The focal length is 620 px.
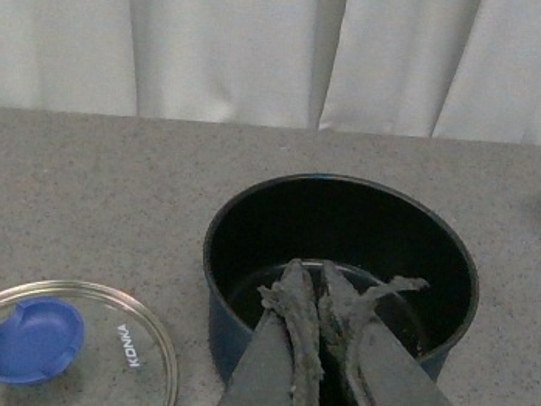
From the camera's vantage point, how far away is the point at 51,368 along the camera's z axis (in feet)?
1.151

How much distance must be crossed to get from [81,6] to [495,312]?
46.2 centimetres

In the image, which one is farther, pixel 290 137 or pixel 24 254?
pixel 290 137

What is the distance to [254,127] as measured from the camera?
0.669 meters

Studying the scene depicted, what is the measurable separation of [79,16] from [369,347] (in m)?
0.587

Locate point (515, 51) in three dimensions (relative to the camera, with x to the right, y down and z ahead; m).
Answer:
(0.242, -0.150, 0.612)

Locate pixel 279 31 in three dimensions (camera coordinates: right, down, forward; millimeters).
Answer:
(9, -167, 598)

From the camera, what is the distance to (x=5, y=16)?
59.5cm

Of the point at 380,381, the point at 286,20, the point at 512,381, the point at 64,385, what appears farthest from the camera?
the point at 286,20

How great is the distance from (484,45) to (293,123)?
20.7 centimetres

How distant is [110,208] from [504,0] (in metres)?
0.409

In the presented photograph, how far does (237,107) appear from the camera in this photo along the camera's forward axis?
0.661 metres

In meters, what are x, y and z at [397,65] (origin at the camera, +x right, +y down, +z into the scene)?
(0.129, -0.140, 0.629)

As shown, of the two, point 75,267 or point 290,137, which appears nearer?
point 75,267

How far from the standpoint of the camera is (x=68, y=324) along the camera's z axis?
0.373 meters

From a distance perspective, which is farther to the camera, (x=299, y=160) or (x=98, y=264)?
(x=299, y=160)

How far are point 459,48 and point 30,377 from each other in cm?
50.5

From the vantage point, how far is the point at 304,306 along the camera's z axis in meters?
0.086

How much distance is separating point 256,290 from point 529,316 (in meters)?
0.212

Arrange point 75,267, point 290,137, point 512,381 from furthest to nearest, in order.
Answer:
point 290,137, point 75,267, point 512,381

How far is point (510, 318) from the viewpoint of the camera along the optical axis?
0.484 meters

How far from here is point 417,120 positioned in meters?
0.679

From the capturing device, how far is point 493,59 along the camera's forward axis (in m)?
0.619
